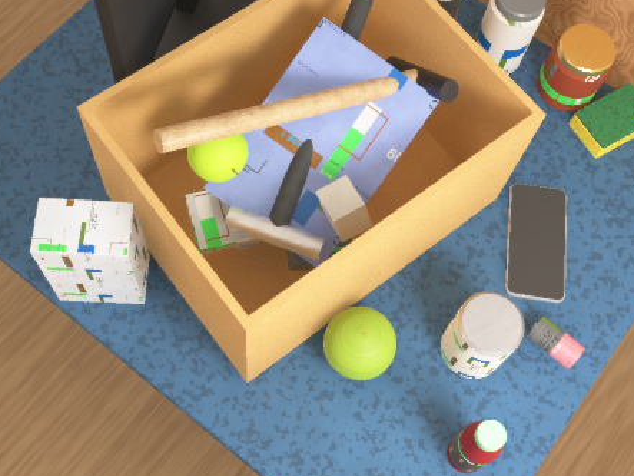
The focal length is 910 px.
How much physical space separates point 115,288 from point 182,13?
42.1 cm

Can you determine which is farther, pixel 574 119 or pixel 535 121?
pixel 574 119

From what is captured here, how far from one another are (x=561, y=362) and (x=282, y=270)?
1.151 feet

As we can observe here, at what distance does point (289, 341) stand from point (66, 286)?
0.864 ft

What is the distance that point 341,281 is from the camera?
969 mm

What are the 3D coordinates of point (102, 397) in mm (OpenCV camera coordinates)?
(-408, 303, 1738)

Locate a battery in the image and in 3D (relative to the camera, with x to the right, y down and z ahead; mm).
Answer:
(556, 341), at (282, 122, 1080)

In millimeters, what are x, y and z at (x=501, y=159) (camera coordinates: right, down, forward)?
(206, -87, 1011)

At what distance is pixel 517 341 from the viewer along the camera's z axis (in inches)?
39.20

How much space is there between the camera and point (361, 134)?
101.9 cm

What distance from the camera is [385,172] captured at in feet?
3.355

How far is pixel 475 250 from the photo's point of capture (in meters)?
1.152

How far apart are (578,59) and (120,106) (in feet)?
1.895

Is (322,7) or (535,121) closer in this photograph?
(535,121)

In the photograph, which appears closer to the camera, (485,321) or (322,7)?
(485,321)

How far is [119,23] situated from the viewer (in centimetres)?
91.1

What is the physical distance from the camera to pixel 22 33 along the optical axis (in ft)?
6.649

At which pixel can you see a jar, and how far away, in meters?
(576, 68), 1.146 meters

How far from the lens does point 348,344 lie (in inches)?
40.13

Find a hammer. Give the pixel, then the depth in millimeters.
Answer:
[301, 108], 959 millimeters
